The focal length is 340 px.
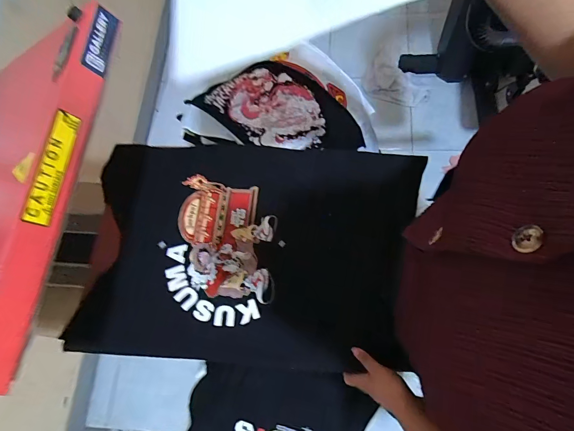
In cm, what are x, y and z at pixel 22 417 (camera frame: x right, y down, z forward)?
(-89.5, 68.8, 123.9)

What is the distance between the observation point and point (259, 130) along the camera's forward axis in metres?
0.96

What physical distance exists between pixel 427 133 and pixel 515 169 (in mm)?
1276

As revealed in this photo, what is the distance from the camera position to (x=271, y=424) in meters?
0.76

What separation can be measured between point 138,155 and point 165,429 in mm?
1127

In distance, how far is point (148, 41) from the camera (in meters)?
1.90

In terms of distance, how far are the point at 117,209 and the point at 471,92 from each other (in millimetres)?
1482

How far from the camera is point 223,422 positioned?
0.78m

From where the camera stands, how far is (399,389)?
1.636ft

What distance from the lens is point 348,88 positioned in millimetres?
999

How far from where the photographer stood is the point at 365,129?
1.01m

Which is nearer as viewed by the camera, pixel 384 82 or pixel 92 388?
pixel 92 388

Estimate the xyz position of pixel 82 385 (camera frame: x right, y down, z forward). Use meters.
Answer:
(-0.790, 0.660, 1.396)

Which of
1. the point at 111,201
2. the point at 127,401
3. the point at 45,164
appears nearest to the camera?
the point at 45,164

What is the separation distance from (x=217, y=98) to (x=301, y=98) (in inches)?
9.85

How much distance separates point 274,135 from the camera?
3.089 ft

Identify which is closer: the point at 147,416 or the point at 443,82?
the point at 147,416

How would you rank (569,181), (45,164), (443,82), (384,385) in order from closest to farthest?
1. (569,181)
2. (45,164)
3. (384,385)
4. (443,82)

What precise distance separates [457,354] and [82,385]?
1.55 m

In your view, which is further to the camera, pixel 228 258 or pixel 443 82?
pixel 443 82

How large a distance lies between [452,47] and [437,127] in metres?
0.42

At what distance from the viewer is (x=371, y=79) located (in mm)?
1590

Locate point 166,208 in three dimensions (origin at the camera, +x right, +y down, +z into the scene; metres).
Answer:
(-0.243, -0.015, 0.710)
